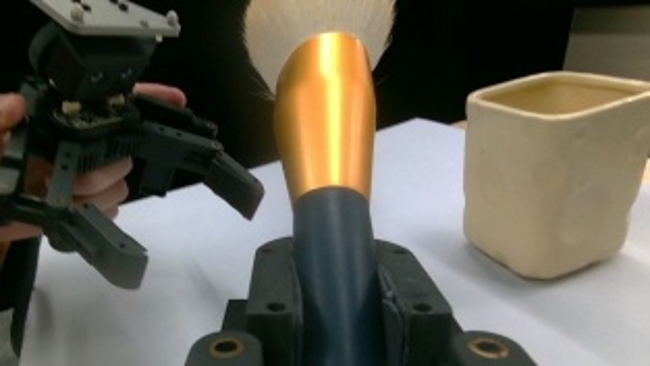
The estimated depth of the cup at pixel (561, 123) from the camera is 9.1 inches.
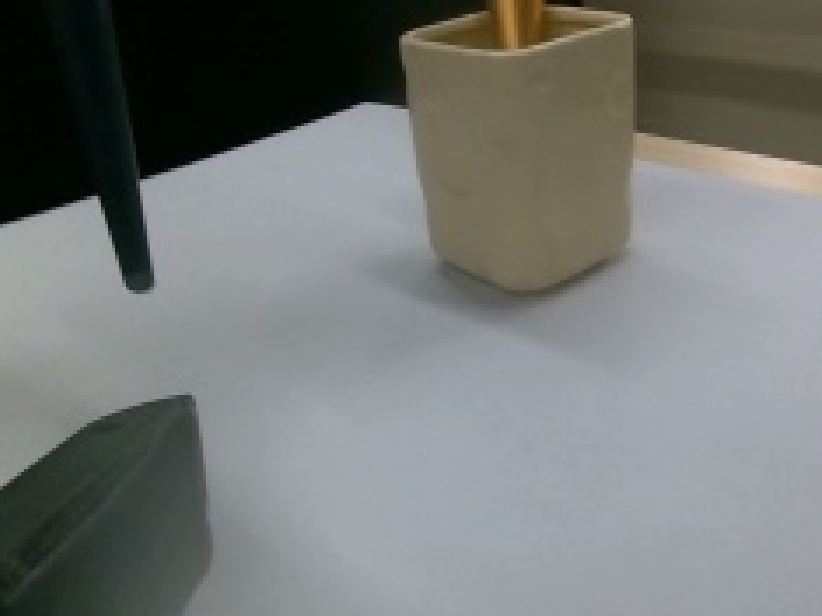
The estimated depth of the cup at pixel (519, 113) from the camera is 11.7 inches.
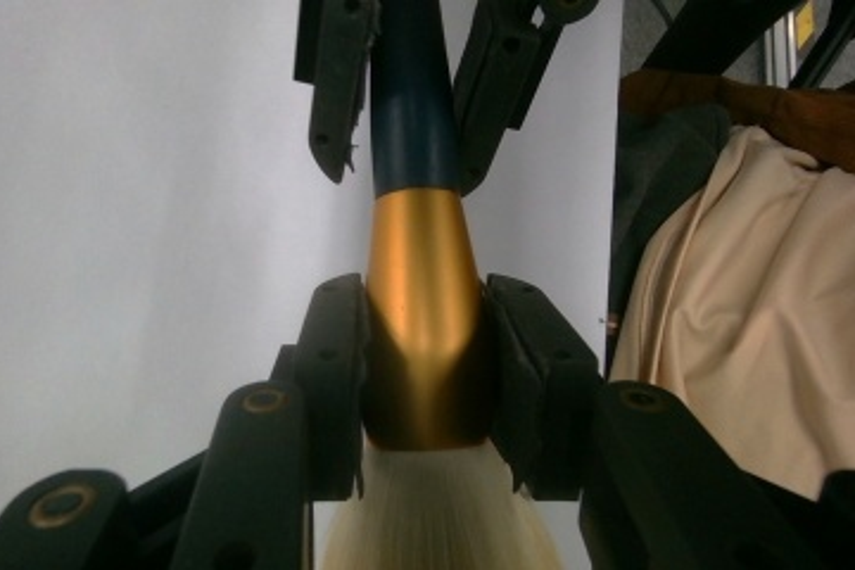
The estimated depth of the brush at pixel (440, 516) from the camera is 2.8 inches.
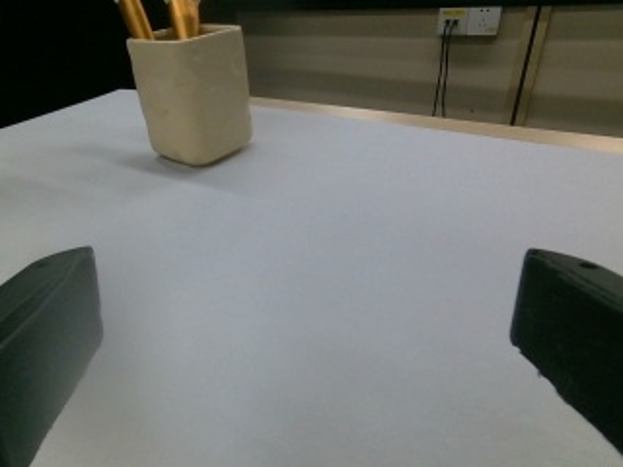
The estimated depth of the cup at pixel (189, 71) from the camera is 13.2 inches.
